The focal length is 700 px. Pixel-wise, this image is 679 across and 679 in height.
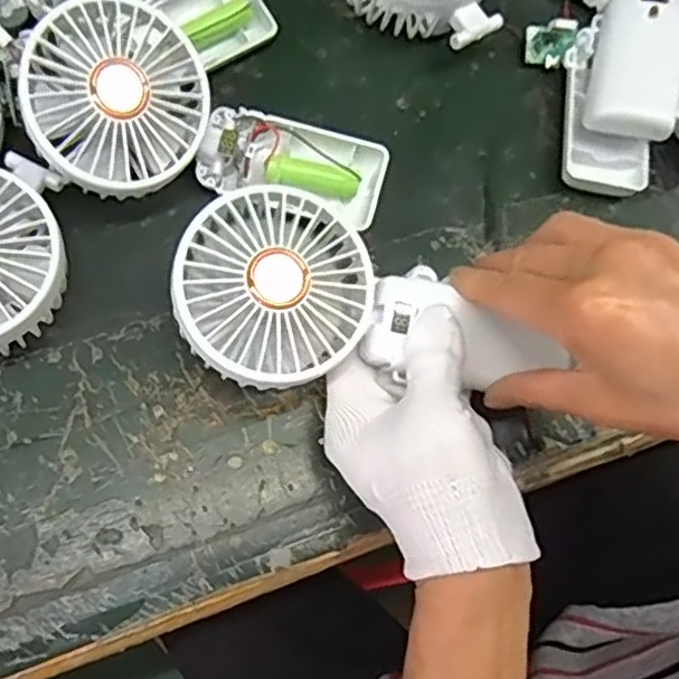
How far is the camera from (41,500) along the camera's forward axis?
30.6 centimetres

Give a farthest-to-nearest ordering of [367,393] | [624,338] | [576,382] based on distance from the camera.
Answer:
[367,393] > [576,382] > [624,338]

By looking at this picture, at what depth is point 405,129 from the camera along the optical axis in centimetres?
41.7

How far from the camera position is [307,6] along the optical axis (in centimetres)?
43.3

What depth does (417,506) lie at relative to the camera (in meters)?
0.277

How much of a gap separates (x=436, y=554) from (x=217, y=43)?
0.297 meters

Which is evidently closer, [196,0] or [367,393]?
[367,393]

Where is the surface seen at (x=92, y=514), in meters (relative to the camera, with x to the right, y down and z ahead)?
(-0.116, 0.082, 0.309)

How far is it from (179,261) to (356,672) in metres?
0.281

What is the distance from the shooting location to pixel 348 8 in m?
0.436

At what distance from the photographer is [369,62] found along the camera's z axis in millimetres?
427

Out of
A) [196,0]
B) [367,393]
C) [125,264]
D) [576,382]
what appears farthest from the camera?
[196,0]

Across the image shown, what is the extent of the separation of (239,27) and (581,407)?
274 millimetres

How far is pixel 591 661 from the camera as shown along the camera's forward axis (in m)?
0.353

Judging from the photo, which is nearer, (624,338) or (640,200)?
(624,338)

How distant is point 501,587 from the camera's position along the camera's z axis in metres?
0.276

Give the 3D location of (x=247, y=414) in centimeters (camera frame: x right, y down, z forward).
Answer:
(-4.6, 3.8, 34.1)

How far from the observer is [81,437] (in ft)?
1.052

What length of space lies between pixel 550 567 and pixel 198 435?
0.312 meters

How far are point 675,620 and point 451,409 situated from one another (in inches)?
9.67

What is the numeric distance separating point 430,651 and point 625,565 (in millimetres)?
297

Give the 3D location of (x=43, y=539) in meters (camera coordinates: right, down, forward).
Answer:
(-0.137, 0.093, 0.301)

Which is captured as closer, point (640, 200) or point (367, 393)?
point (367, 393)
